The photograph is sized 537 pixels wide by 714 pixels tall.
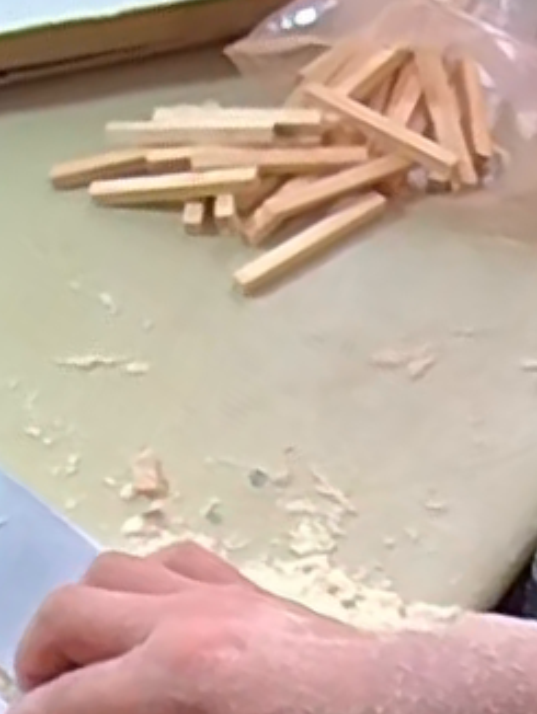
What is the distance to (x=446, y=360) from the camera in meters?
0.650

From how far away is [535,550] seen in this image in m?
0.584

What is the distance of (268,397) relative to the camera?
2.075ft

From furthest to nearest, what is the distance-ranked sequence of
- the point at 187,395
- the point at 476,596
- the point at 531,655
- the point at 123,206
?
1. the point at 123,206
2. the point at 187,395
3. the point at 476,596
4. the point at 531,655

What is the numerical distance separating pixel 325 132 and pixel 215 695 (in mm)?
398

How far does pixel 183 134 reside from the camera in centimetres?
71.1

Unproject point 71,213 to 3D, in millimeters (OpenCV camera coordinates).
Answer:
(-111, -80, 706)

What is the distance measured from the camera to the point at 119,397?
632mm

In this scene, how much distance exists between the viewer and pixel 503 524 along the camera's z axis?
1.941 feet

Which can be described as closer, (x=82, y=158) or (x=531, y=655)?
(x=531, y=655)

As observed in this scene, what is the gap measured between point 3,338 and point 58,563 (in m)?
0.207

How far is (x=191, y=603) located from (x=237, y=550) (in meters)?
0.178

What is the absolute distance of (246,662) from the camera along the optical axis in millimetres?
378

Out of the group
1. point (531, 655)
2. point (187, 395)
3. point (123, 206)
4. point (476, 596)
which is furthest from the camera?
point (123, 206)

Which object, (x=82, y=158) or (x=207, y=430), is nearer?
(x=207, y=430)

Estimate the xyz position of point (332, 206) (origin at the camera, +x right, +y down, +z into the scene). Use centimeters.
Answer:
(3.4, -8.2, 69.9)

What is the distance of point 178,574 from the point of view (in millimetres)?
428

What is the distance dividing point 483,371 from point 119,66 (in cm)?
28.3

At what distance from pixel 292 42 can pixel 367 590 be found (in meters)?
0.315

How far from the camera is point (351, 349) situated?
0.651 metres

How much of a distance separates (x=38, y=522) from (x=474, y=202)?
0.336 meters

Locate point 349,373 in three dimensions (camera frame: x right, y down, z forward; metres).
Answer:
(0.040, 0.008, 0.642)

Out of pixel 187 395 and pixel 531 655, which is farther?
pixel 187 395
